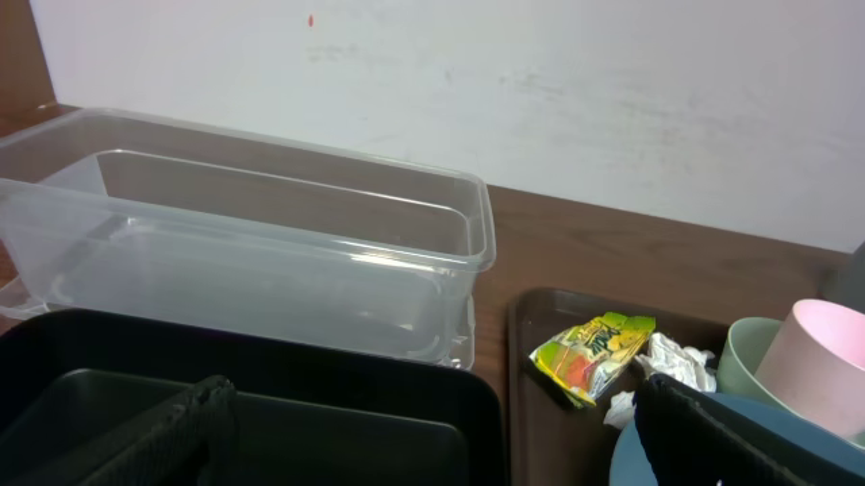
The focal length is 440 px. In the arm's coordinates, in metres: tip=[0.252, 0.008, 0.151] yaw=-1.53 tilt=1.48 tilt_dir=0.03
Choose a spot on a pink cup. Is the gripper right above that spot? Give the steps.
Pink cup: at (812, 365)
Going straight down, the gripper lands: below the picture
Error right in the picture ≈ 0.254 m
Error up in the picture ≈ 0.129 m
Picture right, in the arm's axes = (cos(yaw), sin(yaw)) = (cos(-1.53), sin(-1.53)) = (0.041, -0.999)
Picture up, in the arm's axes = (-sin(yaw), cos(yaw)) = (0.999, 0.041)
Move = error right × picture right + error up × picture up = 0.254 × (0.041, -0.999) + 0.129 × (0.999, 0.041) = (0.139, -0.248) m
New position = tip + move = (0.252, 0.008) + (0.139, -0.248) = (0.391, -0.240) m
Distance to move = √(0.139² + (-0.248)²) = 0.284 m
Lined up (within 0.02 m)? 0.284 ≥ 0.02, so no
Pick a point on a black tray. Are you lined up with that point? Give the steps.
Black tray: at (353, 417)
Going straight down, the gripper lands: below the picture
Error right in the picture ≈ -0.021 m
Error up in the picture ≈ 0.107 m
Picture right, in the arm's axes = (cos(yaw), sin(yaw)) = (cos(-1.53), sin(-1.53)) = (0.041, -0.999)
Picture up, in the arm's axes = (-sin(yaw), cos(yaw)) = (0.999, 0.041)
Move = error right × picture right + error up × picture up = -0.021 × (0.041, -0.999) + 0.107 × (0.999, 0.041) = (0.106, 0.025) m
New position = tip + move = (0.252, 0.008) + (0.106, 0.025) = (0.358, 0.033) m
Distance to move = √(0.106² + 0.025²) = 0.109 m
Lined up (within 0.02 m)? 0.109 ≥ 0.02, so no
